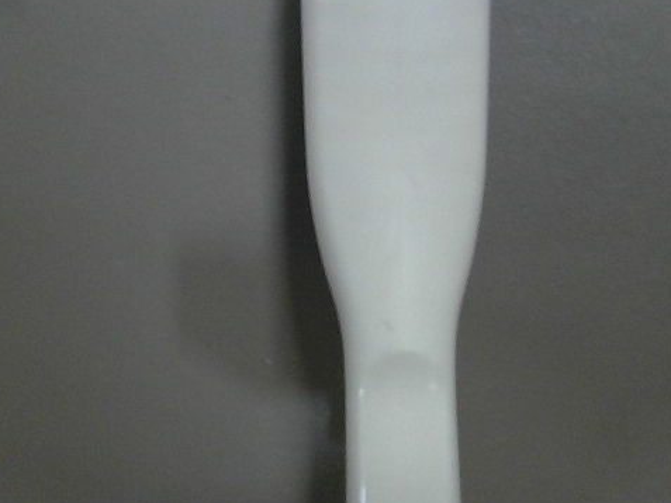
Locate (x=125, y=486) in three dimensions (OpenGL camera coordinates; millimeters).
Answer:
(-71, -79, -223)

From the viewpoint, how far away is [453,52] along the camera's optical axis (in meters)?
0.144

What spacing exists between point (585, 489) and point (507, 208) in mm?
95

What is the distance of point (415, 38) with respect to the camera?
142 mm

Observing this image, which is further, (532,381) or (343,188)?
(532,381)

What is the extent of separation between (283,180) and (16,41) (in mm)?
98

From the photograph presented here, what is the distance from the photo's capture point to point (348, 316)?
0.148 m

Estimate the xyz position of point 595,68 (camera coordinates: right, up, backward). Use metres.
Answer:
(0.080, 0.057, -0.198)

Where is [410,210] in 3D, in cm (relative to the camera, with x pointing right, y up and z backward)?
(1.7, 0.9, -14.4)

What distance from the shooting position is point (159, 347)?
21.7 cm

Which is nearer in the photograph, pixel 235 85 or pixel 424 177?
pixel 424 177

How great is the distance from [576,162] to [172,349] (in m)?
0.143

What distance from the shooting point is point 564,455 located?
21.2 cm

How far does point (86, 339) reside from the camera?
218 millimetres

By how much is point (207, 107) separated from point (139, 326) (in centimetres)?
7.5

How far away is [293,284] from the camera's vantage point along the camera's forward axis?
211mm

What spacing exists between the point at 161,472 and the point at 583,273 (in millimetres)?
153

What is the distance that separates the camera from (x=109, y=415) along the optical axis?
0.220m

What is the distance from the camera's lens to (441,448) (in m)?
0.143

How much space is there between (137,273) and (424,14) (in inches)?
4.97
